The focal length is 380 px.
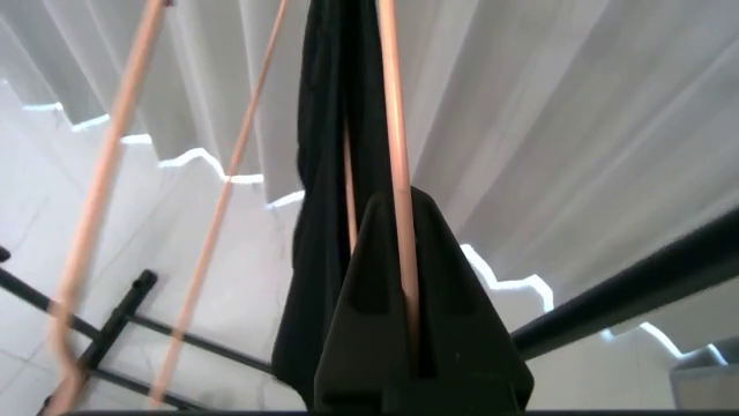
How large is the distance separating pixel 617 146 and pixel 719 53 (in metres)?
0.209

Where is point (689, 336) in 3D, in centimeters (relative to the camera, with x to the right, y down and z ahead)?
(95.5, 37.9, 109.0)

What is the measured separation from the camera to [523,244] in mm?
1042

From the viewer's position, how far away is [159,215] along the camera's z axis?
115.4cm

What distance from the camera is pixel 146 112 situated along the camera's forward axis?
3.630ft

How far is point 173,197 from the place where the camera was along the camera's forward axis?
3.906ft

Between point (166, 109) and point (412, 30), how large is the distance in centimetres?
79.6

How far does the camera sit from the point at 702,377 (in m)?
1.071

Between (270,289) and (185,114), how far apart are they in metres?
0.579

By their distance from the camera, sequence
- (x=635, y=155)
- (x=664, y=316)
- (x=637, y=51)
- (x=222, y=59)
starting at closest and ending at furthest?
(x=637, y=51) < (x=635, y=155) < (x=222, y=59) < (x=664, y=316)

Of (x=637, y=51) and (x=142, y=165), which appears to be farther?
(x=142, y=165)

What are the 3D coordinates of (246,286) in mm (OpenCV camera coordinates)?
(-350, 225, 1084)

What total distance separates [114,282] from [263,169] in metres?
0.520

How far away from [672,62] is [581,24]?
153 mm

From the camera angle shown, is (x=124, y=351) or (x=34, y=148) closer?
(x=124, y=351)

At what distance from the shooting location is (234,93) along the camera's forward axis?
0.963 metres

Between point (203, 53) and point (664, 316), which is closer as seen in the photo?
point (203, 53)

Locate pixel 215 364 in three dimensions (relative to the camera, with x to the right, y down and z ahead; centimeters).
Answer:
(-39.5, 40.6, 96.6)

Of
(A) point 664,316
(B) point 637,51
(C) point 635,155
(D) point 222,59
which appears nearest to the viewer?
(B) point 637,51

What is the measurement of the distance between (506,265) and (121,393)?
1.088 meters

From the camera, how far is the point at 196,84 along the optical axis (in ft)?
3.224

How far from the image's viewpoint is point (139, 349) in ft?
3.142

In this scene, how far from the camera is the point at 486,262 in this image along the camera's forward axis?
117.7cm
